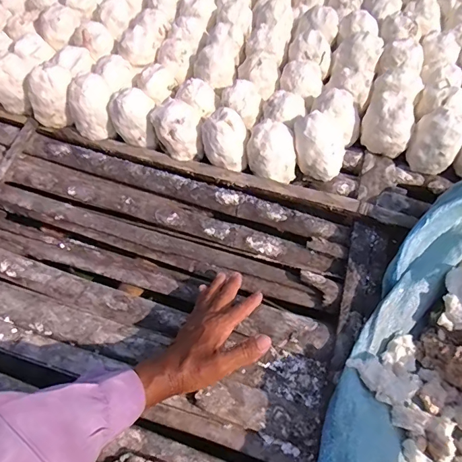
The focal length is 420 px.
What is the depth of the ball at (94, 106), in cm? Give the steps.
Edge pixels: (86, 72), (94, 140)
True size ≈ 12.1 cm
Size in pixels = sqrt((94 - 86)^2 + (140 - 72)^2) = 68 px
Depth = focal length * true size / size in pixels = 420 * 12.1 / 68 = 74.7 cm
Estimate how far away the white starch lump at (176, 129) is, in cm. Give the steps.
Edge pixels: (176, 99), (176, 159)
True size ≈ 10.4 cm
Size in pixels = 159 - 99 = 60 px
Depth = focal length * true size / size in pixels = 420 * 10.4 / 60 = 72.8 cm
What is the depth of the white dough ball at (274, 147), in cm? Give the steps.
Edge pixels: (270, 119), (270, 179)
True size ≈ 9.9 cm
Size in pixels = 179 - 119 = 60 px
Depth = focal length * true size / size in pixels = 420 * 9.9 / 60 = 69.3 cm
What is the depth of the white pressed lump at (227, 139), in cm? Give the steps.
Edge pixels: (224, 106), (224, 168)
True size ≈ 10.2 cm
Size in pixels = 168 - 106 = 62 px
Depth = focal length * true size / size in pixels = 420 * 10.2 / 62 = 69.1 cm
